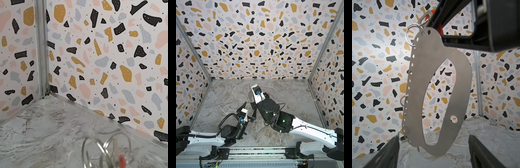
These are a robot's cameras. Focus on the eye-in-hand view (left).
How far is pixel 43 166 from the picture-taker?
0.632 m

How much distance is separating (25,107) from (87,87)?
0.926 feet

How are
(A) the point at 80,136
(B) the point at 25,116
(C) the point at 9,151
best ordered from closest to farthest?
(C) the point at 9,151, (A) the point at 80,136, (B) the point at 25,116

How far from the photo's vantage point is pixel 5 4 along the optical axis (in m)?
0.723

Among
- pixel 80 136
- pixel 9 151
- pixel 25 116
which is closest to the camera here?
pixel 9 151

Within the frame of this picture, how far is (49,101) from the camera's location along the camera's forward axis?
89.7 cm

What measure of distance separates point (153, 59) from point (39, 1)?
46.9 cm

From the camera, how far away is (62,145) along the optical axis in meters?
0.695

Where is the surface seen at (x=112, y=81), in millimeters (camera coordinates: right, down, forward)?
(110, -9, 761)

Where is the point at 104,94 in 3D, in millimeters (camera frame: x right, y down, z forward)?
(85, 36, 804)

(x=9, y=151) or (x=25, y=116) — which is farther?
(x=25, y=116)

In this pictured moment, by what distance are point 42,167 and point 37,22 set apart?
1.609ft

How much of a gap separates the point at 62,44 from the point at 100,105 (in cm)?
27.0

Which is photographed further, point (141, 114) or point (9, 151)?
point (141, 114)

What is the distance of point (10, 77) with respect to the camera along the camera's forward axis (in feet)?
2.725

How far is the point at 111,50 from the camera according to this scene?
2.351ft

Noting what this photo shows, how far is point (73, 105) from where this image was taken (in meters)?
0.871

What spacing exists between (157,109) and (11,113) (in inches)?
22.16

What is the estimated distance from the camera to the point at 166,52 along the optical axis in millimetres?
602

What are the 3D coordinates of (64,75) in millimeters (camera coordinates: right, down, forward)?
(-74, -37, 891)

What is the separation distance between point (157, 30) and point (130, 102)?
0.267 m

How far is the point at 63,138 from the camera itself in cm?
72.2

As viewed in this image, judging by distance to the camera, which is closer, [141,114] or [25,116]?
[141,114]
